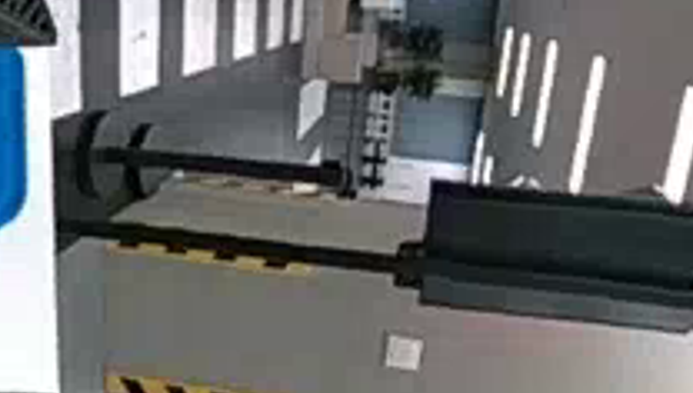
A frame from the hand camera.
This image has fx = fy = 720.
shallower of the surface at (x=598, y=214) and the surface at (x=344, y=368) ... surface at (x=598, y=214)
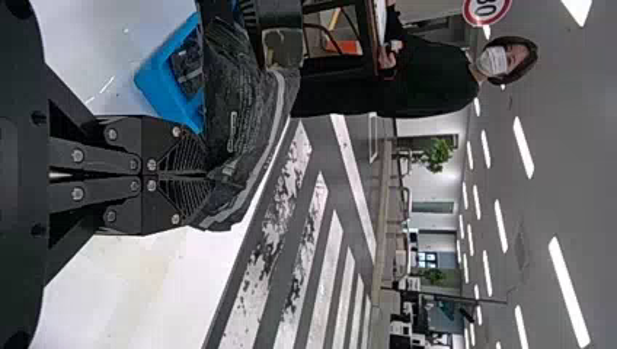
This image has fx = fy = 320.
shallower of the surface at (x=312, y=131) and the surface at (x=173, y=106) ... surface at (x=173, y=106)
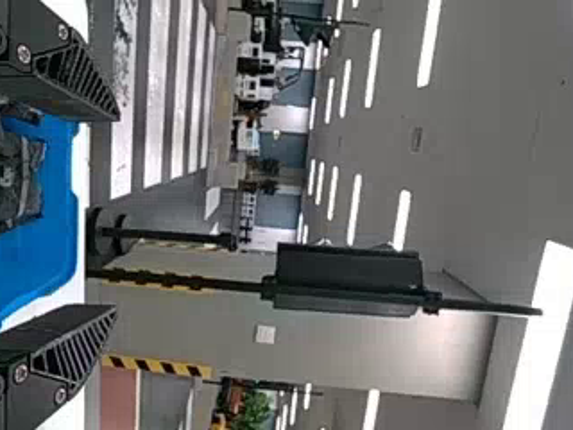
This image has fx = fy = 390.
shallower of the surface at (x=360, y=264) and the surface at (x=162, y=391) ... surface at (x=360, y=264)
